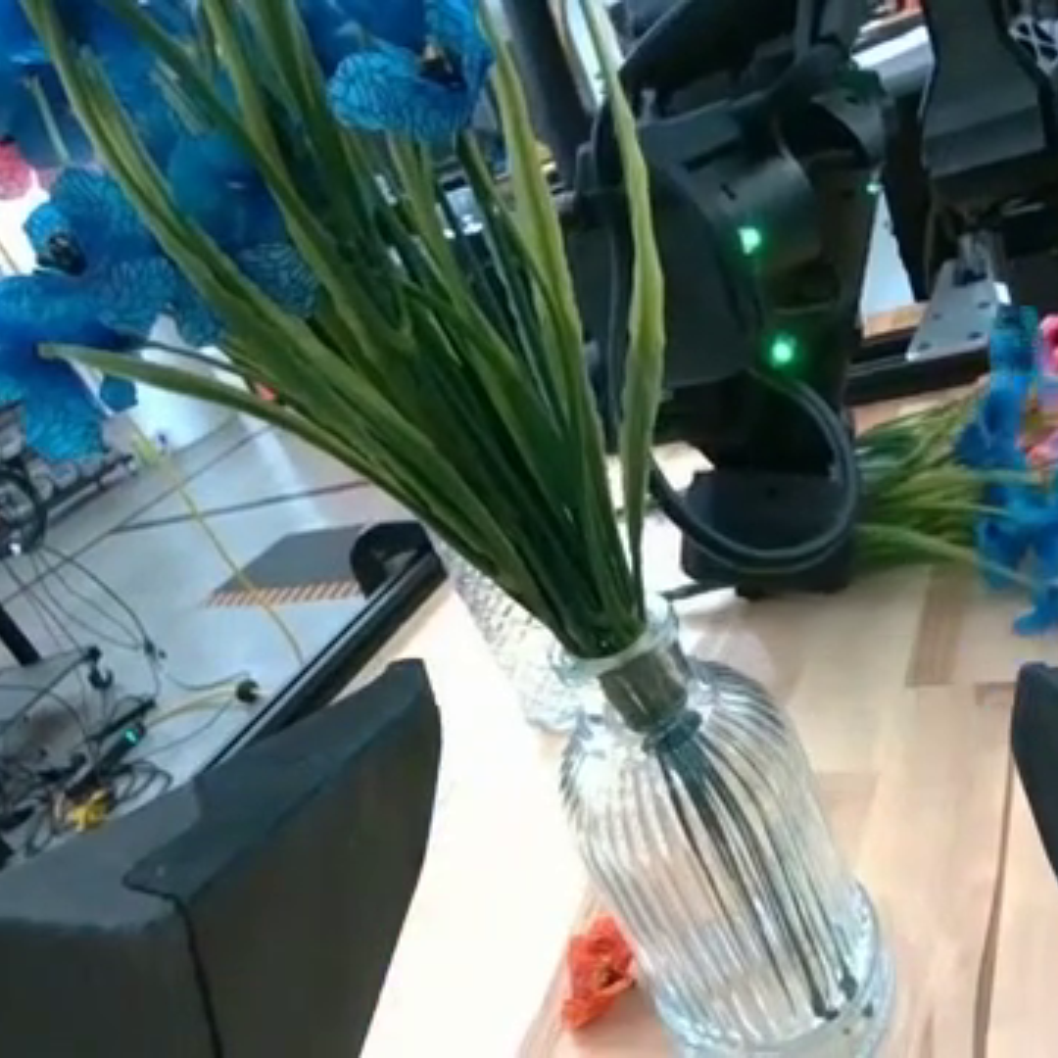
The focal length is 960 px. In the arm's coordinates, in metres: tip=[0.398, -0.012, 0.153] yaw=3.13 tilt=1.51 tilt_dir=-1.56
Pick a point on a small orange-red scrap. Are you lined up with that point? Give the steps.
Small orange-red scrap: pixel (598, 962)
Where the gripper would land if it went straight down: below the image
Gap right in the image ≈ -0.078 m
Gap up in the image ≈ 0.117 m
Image right, in the arm's axes = (cos(yaw), sin(yaw)) = (cos(3.13), sin(3.13)) = (-1.000, 0.012)
Image up, in the arm's axes = (-sin(yaw), cos(yaw)) = (-0.012, -1.000)
Move = gap right × image right + gap up × image up = -0.078 × (-1.000, 0.012) + 0.117 × (-0.012, -1.000) = (0.077, -0.118) m
New position = tip + move = (0.398, -0.012) + (0.077, -0.118) = (0.475, -0.130) m
Distance to move = √(0.077² + (-0.118)²) = 0.141 m
Lined up (within 0.02 m)? 0.141 ≥ 0.02, so no
